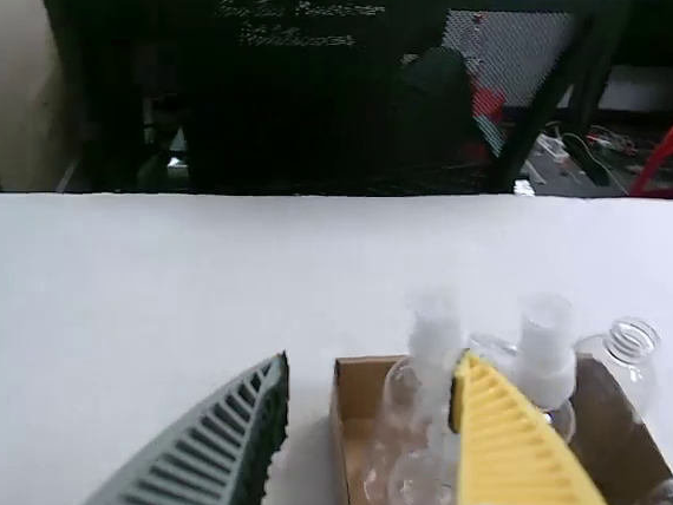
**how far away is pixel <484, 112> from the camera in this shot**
Maybe 632 mm.

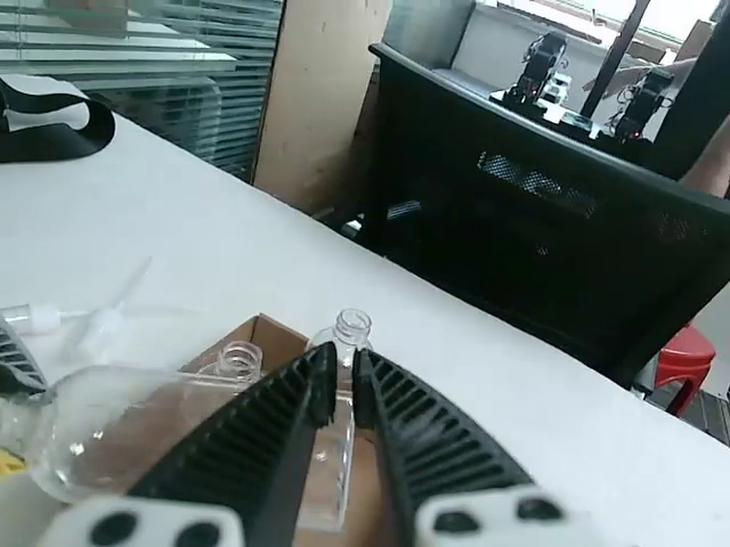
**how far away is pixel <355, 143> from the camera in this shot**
Maybe 1368 mm.

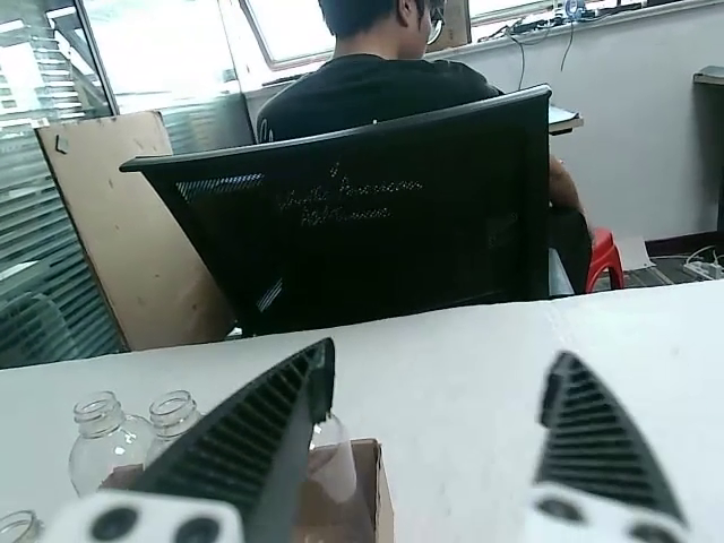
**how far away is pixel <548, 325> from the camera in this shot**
Maybe 425 mm.

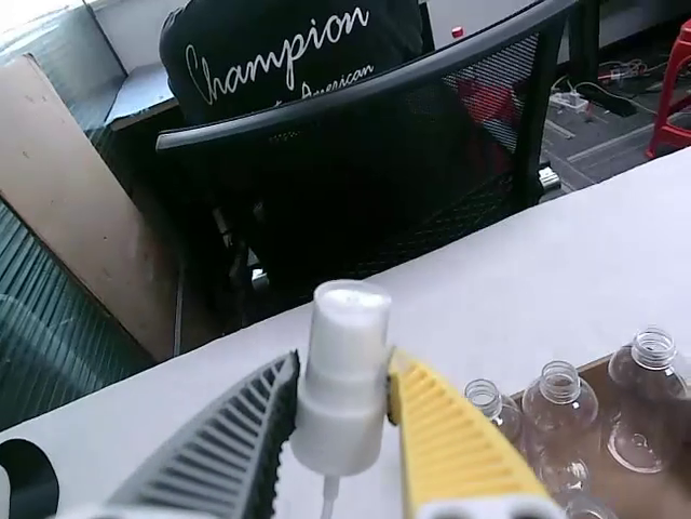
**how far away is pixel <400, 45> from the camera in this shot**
Maybe 797 mm.

